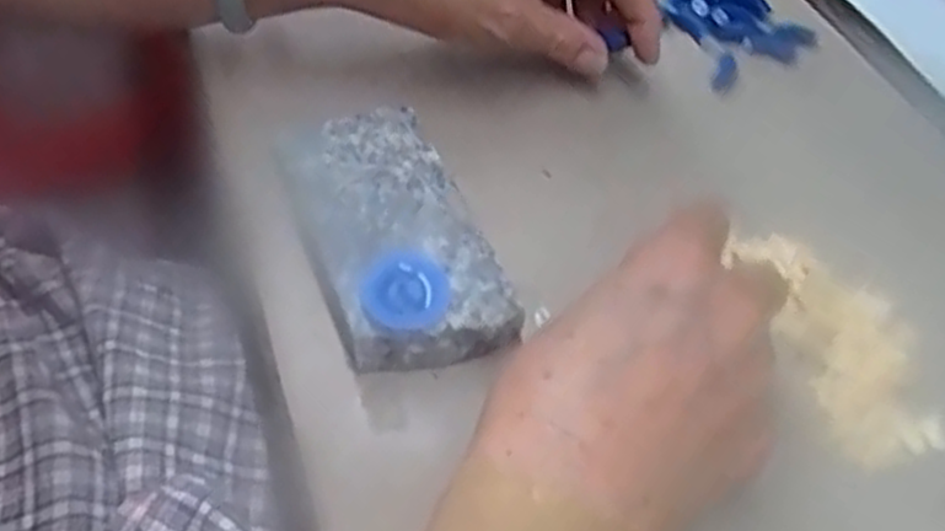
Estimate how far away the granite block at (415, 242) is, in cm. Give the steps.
Edge pixels: (347, 116), (445, 367)
True size ≈ 10.4 cm
Apparent size = sqrt((445 - 347)^2 + (367 - 116)^2) = 269 px
Focal length ≈ 980 px
Distance = focal length * true size / apparent size = 980 * 10.4 / 269 = 37.9 cm
